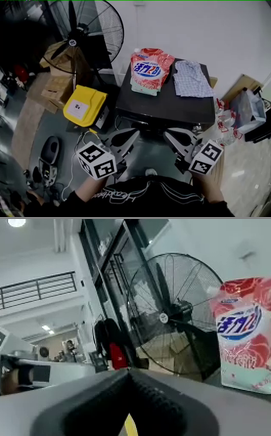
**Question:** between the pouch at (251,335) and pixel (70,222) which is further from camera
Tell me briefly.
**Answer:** Pixel (70,222) lies farther out.

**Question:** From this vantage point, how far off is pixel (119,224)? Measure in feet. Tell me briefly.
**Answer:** The camera is 6.8 ft from pixel (119,224).

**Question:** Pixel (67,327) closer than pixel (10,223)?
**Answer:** no

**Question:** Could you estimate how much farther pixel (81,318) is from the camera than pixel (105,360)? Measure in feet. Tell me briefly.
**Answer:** Around 7.0 ft deeper.

